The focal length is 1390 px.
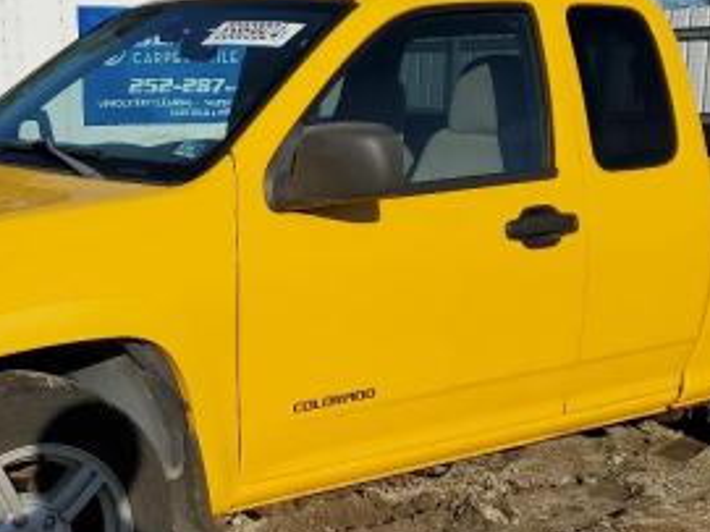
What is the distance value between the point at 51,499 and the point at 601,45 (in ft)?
8.09

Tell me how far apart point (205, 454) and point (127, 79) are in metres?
1.46

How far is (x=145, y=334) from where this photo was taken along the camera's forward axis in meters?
3.56

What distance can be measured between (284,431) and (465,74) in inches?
53.2

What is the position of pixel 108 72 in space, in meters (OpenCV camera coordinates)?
(-0.82, -0.64, 4.64)

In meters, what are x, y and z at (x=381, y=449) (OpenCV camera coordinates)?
(0.08, 0.56, 4.19)

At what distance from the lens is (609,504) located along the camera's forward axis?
538 cm

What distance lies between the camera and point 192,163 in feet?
12.5

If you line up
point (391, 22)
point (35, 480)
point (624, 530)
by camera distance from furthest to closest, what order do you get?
point (624, 530) > point (391, 22) > point (35, 480)

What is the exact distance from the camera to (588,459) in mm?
5925

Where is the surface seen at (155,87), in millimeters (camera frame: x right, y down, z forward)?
(-654, -580, 4579)

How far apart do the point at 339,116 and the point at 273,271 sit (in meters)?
0.58

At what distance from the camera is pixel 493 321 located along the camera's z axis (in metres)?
4.32

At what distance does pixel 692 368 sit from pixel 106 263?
2473 millimetres

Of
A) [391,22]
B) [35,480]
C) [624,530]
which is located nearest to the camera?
[35,480]

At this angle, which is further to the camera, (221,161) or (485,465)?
(485,465)

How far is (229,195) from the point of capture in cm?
375

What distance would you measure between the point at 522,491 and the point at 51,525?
2.45 metres

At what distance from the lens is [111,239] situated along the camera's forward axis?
354 cm

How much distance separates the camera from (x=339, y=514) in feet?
16.7

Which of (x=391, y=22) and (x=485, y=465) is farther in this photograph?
(x=485, y=465)

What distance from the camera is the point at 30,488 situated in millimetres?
3503

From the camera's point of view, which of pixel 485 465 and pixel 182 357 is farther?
pixel 485 465
